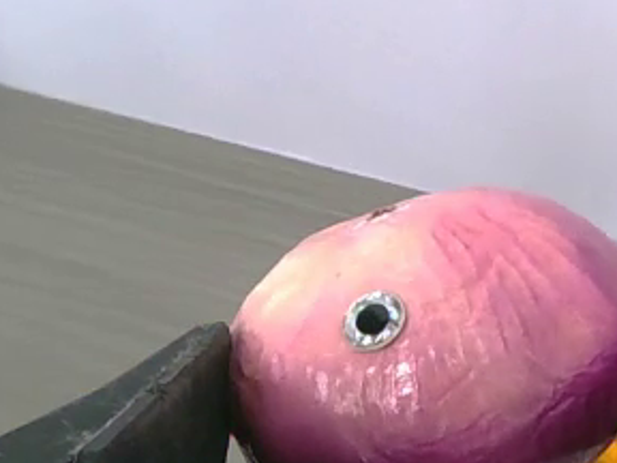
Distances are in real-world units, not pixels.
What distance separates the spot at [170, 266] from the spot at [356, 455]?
0.643 m
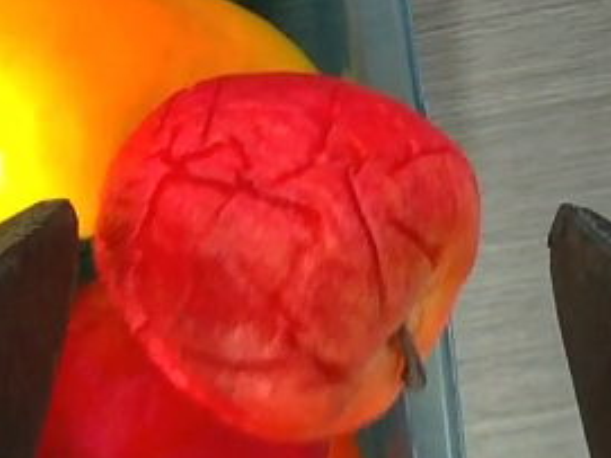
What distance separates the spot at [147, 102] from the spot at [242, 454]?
0.074 m
